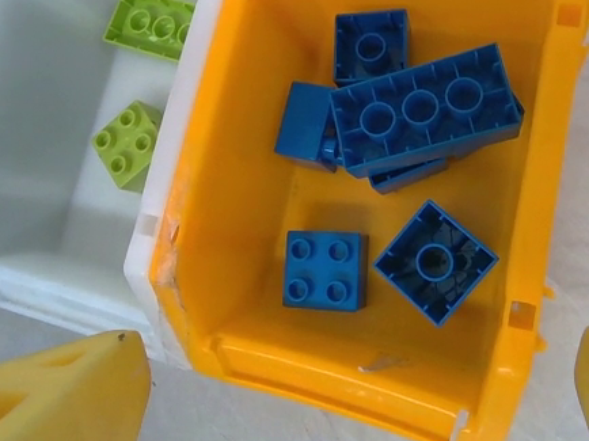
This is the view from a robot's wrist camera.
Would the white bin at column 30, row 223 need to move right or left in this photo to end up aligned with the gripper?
right

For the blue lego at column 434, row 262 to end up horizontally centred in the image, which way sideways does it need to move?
left

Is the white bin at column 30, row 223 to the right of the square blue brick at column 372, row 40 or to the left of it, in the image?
left

